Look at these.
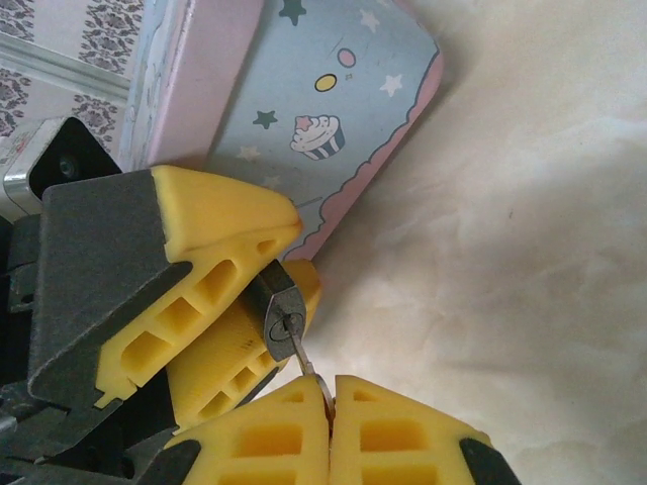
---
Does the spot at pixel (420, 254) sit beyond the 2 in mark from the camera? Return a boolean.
True

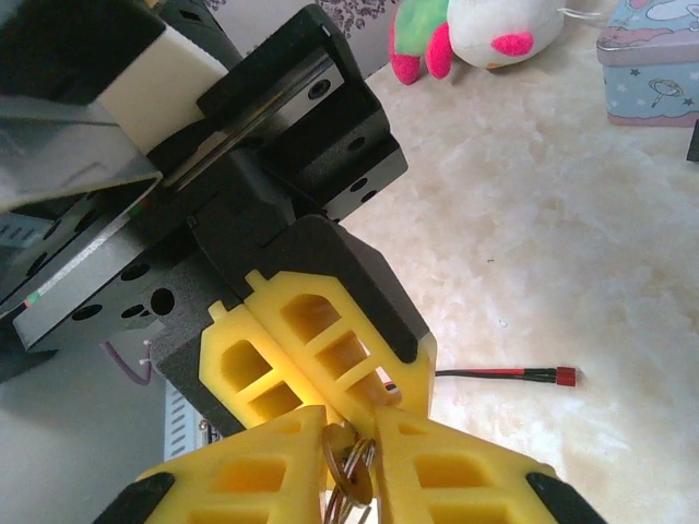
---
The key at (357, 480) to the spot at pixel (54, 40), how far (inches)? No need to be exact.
That's roughly 3 in.

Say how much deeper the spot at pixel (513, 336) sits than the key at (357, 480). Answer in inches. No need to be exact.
My estimate is 9 in.

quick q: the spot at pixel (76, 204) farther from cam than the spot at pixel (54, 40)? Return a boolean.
True

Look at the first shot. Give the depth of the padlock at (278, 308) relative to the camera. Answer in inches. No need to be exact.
It's about 5 in away.

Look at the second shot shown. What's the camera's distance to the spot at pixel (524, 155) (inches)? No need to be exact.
The camera is 15 in from the spot at pixel (524, 155).

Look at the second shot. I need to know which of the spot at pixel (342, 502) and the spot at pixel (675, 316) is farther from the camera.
The spot at pixel (675, 316) is further.

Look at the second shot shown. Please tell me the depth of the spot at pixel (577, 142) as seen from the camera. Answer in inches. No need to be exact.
Roughly 14 in.

